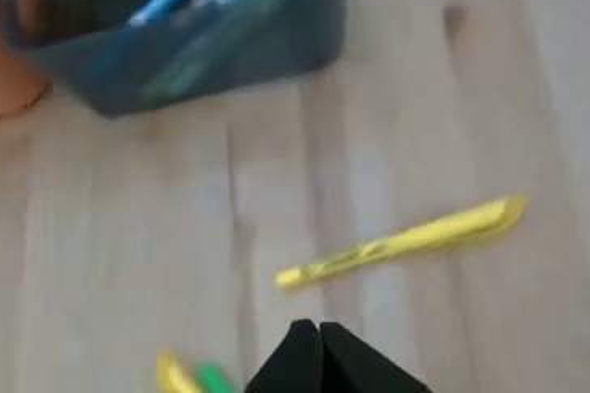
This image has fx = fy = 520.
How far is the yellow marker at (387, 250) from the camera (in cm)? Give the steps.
Actual size ≈ 13.4 cm
Edges: (278, 284), (523, 209)
Size in the image = sqrt((523 - 278)^2 + (284 - 209)^2) = 256 px
Distance = focal length * actual size / size in the image = 520 * 13.4 / 256 = 27.2 cm
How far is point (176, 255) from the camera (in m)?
0.306
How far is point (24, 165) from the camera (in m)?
0.352
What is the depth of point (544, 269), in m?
0.259
